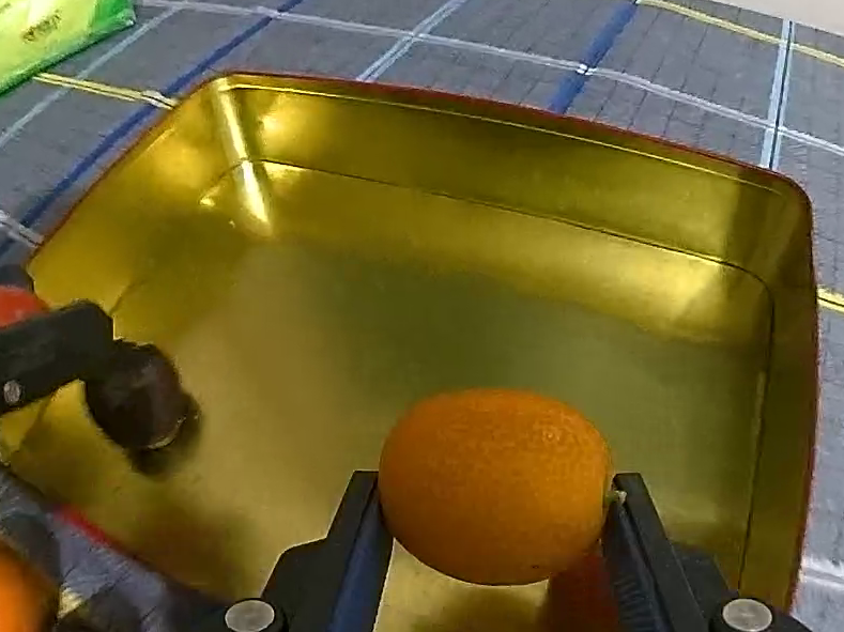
(1) A list of the two items meant to run from right to left was accidentally written left to right. Which item heads that mistaken list, the orange at (496, 486) or the dark round fruit at (141, 405)?
Solution: the dark round fruit
(2) Suppose someone exchanges the positions of the orange at (496, 486) and the dark round fruit at (141, 405); where would the dark round fruit at (141, 405) sit relative to the orange at (496, 486) in the photo, right or left?
Solution: right
(3) To bring the camera into contact with one of the orange at (496, 486) or the dark round fruit at (141, 405), which needs more travel?
Solution: the dark round fruit
